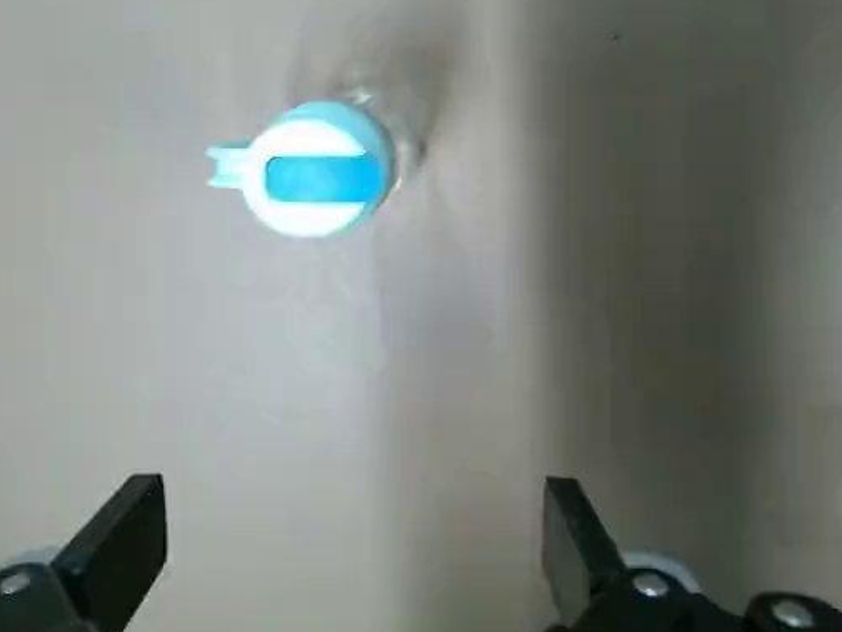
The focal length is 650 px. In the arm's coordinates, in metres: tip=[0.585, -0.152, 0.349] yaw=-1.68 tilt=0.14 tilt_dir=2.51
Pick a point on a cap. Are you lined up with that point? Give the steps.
Cap: pixel (314, 175)
Where the gripper would land: (421, 231)
Error right in the picture ≈ -0.041 m
Error up in the picture ≈ 0.061 m
Picture right, in the arm's axes = (cos(yaw), sin(yaw)) = (cos(-1.68), sin(-1.68)) = (-0.109, -0.994)
Picture up, in the arm's axes = (-sin(yaw), cos(yaw)) = (0.994, -0.109)
Move = error right × picture right + error up × picture up = -0.041 × (-0.109, -0.994) + 0.061 × (0.994, -0.109) = (0.065, 0.034) m
New position = tip + move = (0.585, -0.152) + (0.065, 0.034) = (0.650, -0.118) m
Length of the move = √(0.065² + 0.034²) = 0.073 m
Lined up (within 0.02 m)? 0.073 ≥ 0.02, so no
